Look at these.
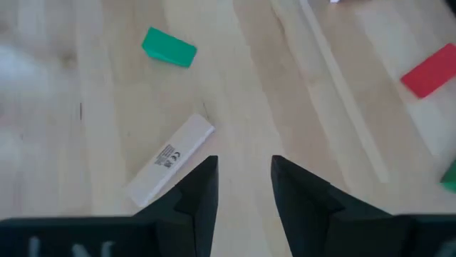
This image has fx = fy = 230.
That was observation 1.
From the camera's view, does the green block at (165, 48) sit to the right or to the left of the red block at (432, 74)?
left

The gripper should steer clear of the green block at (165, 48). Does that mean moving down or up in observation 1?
down

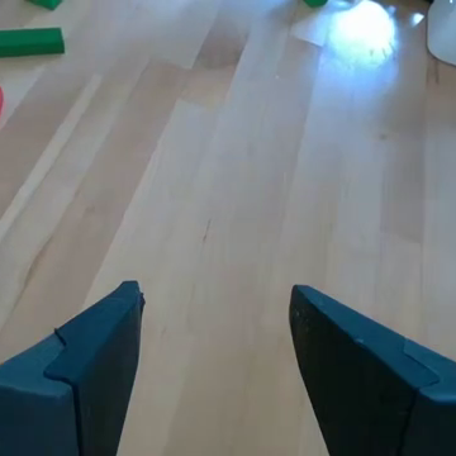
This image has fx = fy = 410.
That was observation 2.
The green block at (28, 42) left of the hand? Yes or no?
yes

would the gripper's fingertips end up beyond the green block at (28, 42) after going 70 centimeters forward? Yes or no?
yes

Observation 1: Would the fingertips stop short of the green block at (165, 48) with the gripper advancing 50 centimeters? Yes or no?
no

